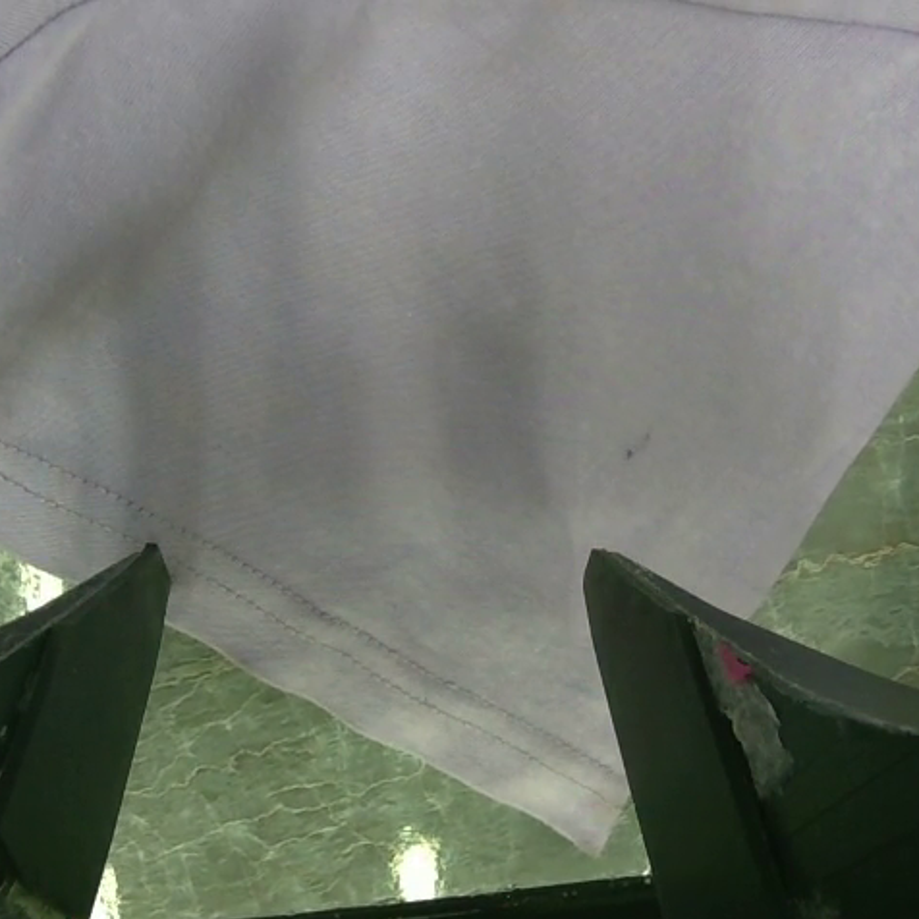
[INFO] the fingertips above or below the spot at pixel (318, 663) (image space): above
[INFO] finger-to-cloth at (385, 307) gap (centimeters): 5.2
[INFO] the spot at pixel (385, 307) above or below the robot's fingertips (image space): above
